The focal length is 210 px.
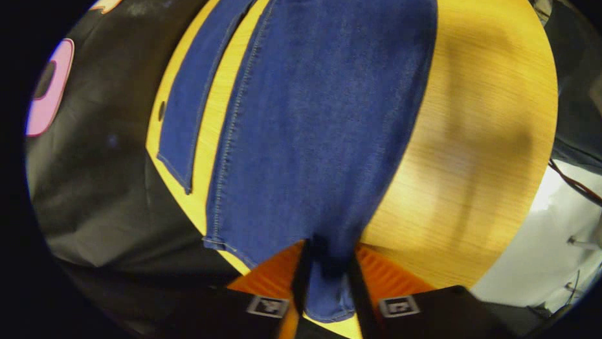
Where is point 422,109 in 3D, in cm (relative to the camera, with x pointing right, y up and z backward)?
(7.3, 4.1, -10.5)

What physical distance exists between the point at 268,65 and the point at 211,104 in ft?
0.41

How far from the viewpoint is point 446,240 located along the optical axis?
10.0 cm

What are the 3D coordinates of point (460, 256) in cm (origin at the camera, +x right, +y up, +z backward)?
(9.9, -6.6, -9.3)

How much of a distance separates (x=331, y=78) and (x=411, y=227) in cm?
13.3

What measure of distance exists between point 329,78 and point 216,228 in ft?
0.75

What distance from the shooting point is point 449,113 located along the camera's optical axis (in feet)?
0.31

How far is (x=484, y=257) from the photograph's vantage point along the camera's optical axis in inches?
3.22

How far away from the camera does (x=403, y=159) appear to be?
0.380 feet

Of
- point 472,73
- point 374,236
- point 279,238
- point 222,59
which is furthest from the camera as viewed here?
point 222,59

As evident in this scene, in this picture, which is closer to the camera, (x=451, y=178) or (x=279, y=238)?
(x=451, y=178)

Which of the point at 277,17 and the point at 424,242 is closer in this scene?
the point at 424,242

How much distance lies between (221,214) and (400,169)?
0.21m

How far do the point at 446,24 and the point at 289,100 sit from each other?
146mm

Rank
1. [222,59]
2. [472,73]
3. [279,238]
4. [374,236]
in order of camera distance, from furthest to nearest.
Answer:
[222,59], [279,238], [374,236], [472,73]

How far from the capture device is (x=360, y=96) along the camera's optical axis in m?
0.13

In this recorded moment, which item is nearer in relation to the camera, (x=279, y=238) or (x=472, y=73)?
(x=472, y=73)

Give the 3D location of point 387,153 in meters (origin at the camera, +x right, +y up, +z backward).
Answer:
(0.053, 0.011, -0.119)

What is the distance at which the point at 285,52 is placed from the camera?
0.557ft

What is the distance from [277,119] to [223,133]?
8.2 centimetres

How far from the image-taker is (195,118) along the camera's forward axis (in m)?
0.29

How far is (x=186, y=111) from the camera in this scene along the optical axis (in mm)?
318

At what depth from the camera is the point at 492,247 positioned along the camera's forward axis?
0.08 m
